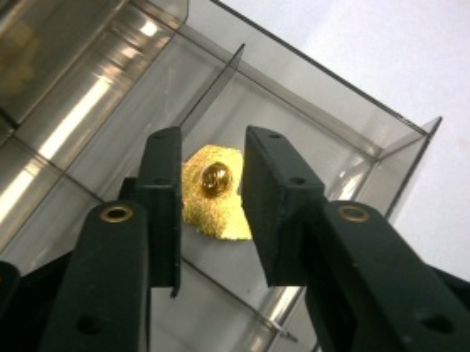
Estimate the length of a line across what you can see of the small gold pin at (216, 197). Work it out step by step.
Real size: about 3.3 cm
Opposite edges: (216, 145), (216, 238)
Size in the image = 238 - 145 = 93 px
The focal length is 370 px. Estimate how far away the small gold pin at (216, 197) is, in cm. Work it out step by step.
Distance from the camera = focal length * real size / size in the image = 370 * 3.3 / 93 = 13.1 cm
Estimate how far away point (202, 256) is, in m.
0.127
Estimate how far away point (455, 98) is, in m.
0.149
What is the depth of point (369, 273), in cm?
5.6
